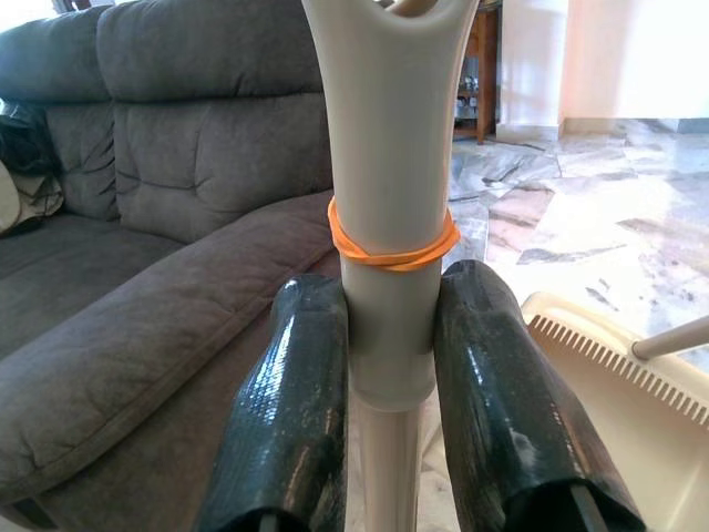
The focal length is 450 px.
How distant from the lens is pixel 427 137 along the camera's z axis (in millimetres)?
70

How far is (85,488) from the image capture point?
0.505m

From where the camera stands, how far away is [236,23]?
821 millimetres

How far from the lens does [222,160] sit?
3.012ft

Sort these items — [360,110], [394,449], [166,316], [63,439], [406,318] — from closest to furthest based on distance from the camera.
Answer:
[360,110]
[406,318]
[394,449]
[63,439]
[166,316]

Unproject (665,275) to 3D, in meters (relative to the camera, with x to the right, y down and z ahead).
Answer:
(0.948, 0.027, 1.380)

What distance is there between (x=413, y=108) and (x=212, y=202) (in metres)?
0.949

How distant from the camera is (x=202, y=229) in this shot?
3.229 ft

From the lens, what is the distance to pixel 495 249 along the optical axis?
5.412 feet

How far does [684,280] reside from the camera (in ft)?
4.398

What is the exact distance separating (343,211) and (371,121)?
0.062ft

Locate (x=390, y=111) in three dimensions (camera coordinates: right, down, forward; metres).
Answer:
(0.005, -0.022, 0.065)

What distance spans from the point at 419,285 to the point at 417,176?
0.020 metres

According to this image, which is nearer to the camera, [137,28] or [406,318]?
[406,318]

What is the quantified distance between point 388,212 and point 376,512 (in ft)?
0.350

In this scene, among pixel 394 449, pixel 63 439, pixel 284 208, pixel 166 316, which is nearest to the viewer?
pixel 394 449

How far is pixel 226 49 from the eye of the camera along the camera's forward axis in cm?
84.4

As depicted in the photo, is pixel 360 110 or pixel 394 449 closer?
pixel 360 110

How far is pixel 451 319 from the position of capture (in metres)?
0.079

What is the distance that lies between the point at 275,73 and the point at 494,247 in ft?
3.625

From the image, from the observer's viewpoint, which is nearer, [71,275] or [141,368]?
[141,368]

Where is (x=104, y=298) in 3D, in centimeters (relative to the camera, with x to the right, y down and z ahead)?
(-38.3, 4.9, 68.6)

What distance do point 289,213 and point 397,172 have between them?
0.761 metres
